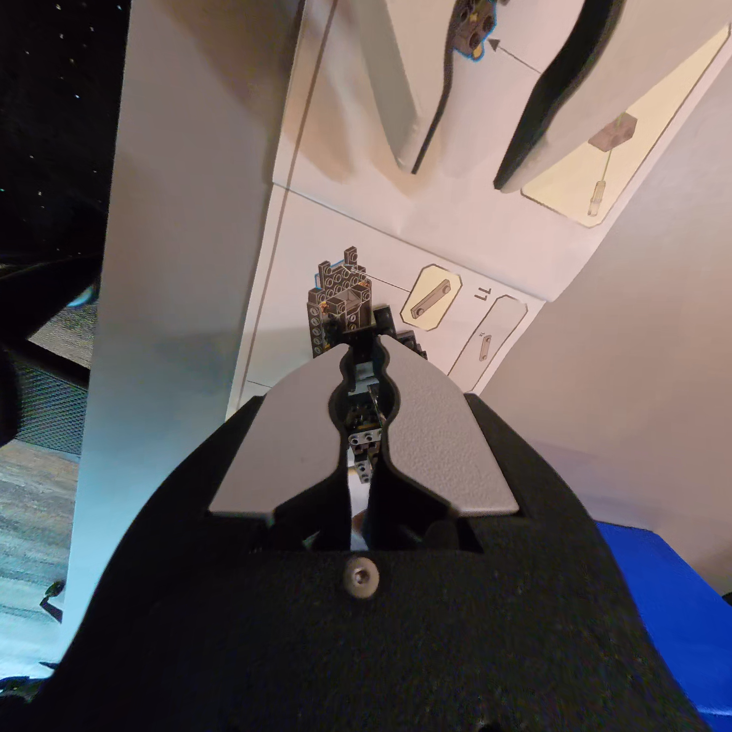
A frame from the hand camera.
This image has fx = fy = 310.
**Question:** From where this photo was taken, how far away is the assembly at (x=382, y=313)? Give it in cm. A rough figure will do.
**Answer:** 14 centimetres.

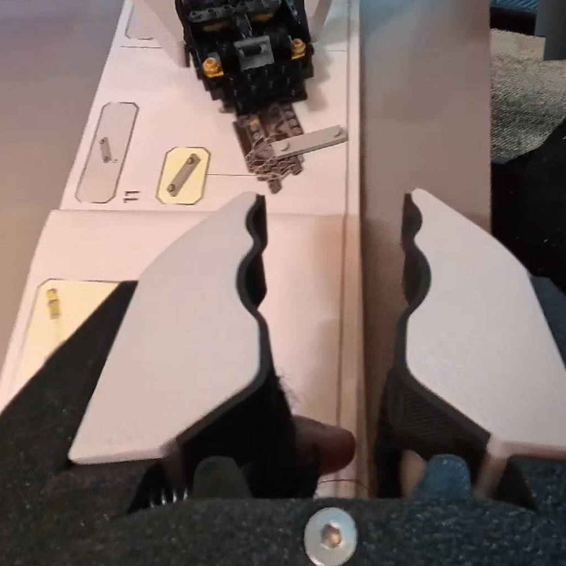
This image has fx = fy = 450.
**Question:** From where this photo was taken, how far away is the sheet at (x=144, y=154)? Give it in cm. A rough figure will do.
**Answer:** 21 centimetres.

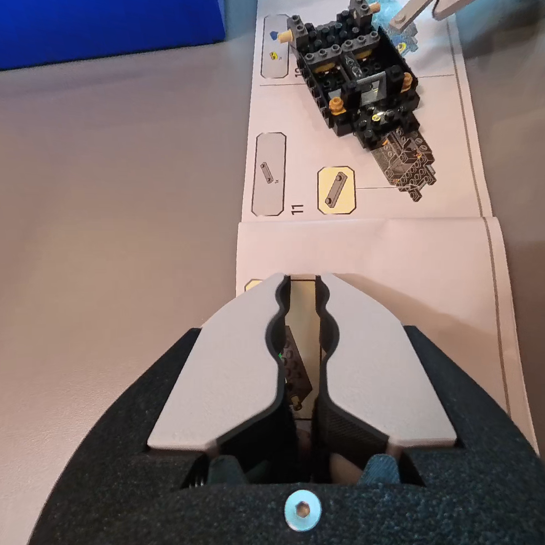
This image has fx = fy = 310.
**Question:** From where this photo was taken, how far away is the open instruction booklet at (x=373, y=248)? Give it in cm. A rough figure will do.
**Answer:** 15 centimetres.

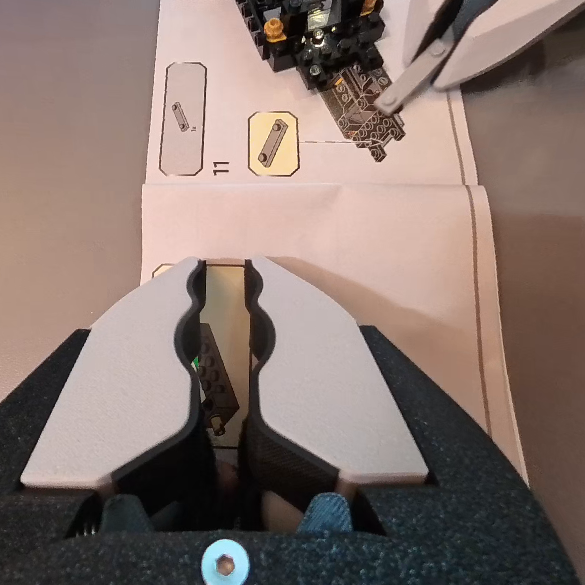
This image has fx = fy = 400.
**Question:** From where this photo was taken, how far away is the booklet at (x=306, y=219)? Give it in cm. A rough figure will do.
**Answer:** 15 centimetres.

